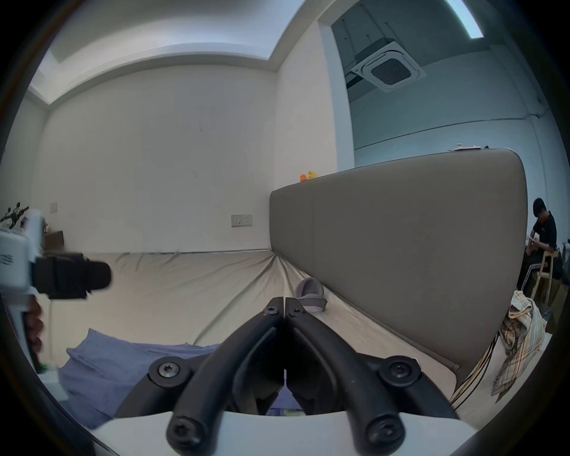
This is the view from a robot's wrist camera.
* **closest to lens, pixel (392, 278) or pixel (283, 280):** pixel (392, 278)
* **pixel (238, 215) z distance from camera:** 134.3 cm
* **camera proximity pixel (330, 182) vs pixel (360, 139):** pixel (330, 182)
* **camera range to pixel (238, 288):** 70.7 cm
